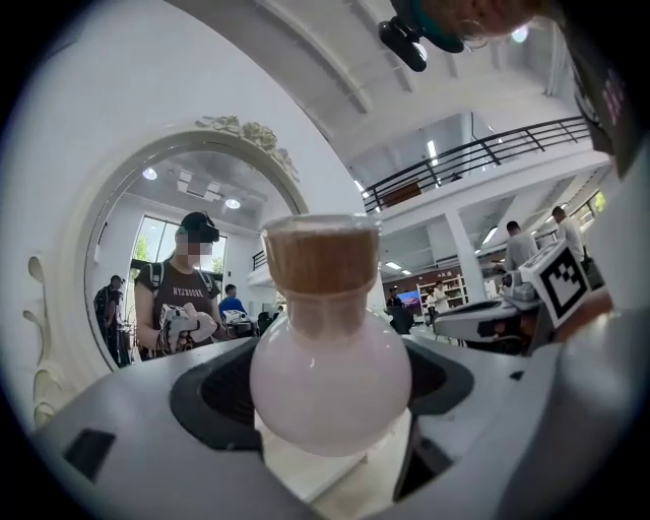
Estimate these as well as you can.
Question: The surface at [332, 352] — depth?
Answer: 71 millimetres.

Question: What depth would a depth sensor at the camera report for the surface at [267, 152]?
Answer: 345 millimetres.

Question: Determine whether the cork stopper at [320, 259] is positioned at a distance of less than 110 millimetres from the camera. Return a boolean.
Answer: True

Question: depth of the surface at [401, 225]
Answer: 2446 millimetres.

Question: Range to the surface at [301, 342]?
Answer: 75 millimetres.

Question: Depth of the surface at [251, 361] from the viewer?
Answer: 75 millimetres.

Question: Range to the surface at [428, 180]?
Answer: 2395 millimetres.

